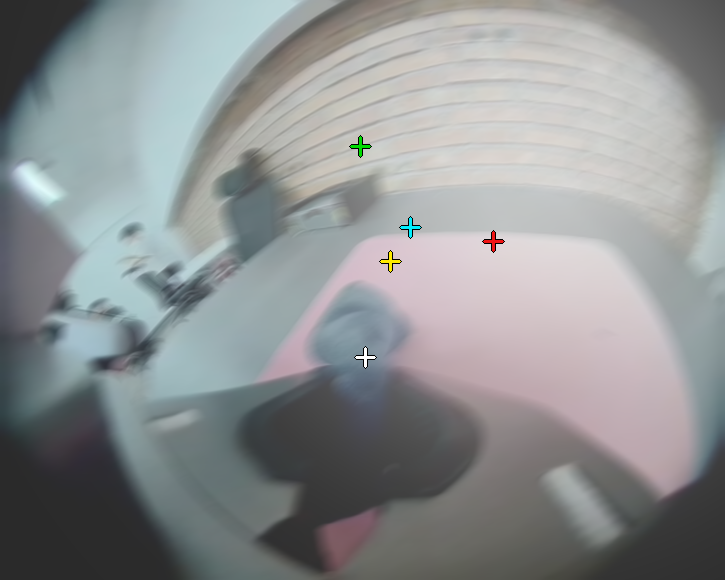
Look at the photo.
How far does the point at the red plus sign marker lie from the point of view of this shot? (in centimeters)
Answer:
21.0
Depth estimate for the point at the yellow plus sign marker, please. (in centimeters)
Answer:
24.6
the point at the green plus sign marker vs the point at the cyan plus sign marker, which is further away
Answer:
point at the green plus sign marker
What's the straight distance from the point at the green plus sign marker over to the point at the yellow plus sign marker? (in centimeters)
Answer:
48.8
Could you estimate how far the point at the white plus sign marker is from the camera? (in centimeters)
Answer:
8.3
